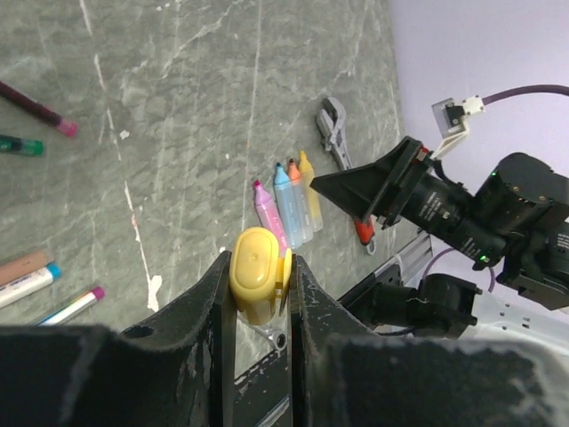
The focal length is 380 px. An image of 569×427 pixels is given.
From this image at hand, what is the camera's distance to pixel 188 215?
0.35 metres

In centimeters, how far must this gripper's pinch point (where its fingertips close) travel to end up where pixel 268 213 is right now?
27.2

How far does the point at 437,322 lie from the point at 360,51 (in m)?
0.43

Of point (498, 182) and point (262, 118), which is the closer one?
point (498, 182)

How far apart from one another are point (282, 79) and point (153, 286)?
288 mm

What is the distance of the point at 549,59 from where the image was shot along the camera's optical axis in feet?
2.10

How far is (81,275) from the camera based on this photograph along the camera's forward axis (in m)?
0.28

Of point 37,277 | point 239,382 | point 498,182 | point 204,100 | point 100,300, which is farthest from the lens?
point 239,382

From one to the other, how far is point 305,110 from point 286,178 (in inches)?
4.36

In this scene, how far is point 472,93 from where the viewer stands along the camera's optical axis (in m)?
0.72

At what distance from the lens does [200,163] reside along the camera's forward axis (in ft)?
1.20

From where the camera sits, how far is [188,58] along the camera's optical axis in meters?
0.36

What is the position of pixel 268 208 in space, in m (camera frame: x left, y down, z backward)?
(0.017, -0.005, -0.421)

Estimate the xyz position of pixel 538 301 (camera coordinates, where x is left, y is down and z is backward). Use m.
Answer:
(-0.257, 0.089, -0.386)

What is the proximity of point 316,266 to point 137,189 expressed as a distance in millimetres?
269

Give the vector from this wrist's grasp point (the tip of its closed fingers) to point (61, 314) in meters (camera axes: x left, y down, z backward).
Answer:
(0.146, 0.051, -0.112)

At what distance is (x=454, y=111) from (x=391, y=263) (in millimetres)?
340

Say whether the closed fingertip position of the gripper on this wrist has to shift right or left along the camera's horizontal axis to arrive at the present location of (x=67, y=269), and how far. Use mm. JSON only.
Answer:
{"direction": "left", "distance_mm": 148}

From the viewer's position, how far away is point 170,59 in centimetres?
34.3

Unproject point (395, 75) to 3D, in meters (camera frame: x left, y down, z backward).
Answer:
(-0.211, -0.264, -0.733)

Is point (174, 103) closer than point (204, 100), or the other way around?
point (174, 103)

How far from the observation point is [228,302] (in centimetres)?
9.4

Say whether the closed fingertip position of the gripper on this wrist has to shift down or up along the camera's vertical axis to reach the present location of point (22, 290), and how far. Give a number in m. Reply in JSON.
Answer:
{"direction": "down", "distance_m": 0.031}

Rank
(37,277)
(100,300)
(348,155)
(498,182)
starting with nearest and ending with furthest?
(37,277) → (100,300) → (498,182) → (348,155)

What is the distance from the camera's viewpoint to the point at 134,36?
0.32 metres

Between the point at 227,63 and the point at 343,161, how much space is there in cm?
22.7

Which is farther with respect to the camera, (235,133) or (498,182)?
(235,133)
